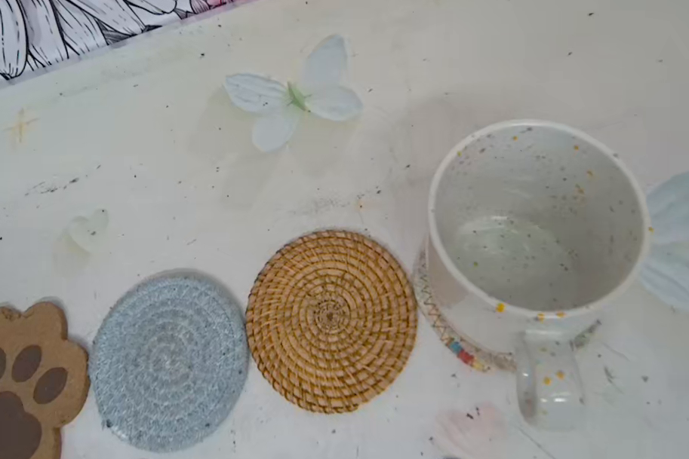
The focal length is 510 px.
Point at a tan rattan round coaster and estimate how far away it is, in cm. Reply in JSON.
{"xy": [330, 303], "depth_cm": 32.1}
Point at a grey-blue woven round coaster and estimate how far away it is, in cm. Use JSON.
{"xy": [169, 347], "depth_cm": 32.7}
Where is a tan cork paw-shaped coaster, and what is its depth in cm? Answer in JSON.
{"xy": [8, 388], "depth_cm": 33.7}
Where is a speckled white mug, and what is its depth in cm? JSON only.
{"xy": [536, 200], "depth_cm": 28.4}
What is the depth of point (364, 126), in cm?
37.5
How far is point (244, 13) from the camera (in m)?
0.45
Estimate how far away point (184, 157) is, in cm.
39.8
